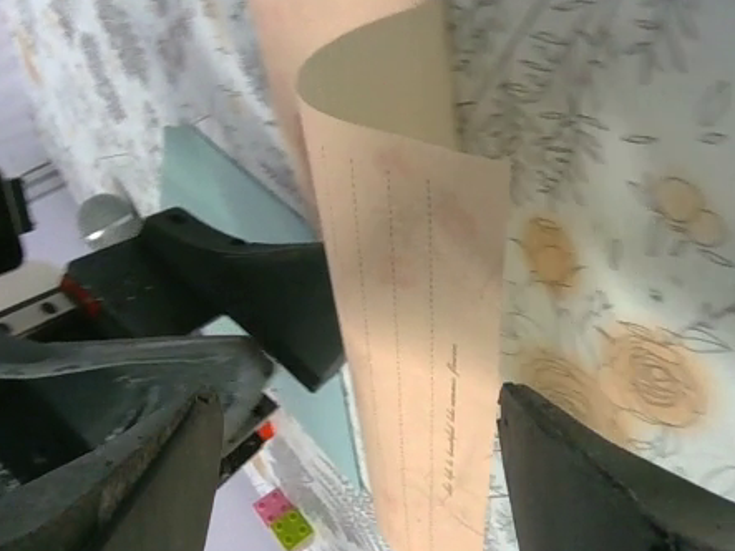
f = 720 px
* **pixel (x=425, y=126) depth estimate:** 18.1 cm
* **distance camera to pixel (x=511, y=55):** 16.0 cm
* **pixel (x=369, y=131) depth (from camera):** 12.8 cm
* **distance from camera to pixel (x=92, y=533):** 7.8 cm
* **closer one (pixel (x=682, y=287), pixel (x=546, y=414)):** pixel (x=546, y=414)
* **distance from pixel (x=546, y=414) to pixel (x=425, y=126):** 8.9 cm
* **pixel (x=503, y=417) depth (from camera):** 14.1 cm
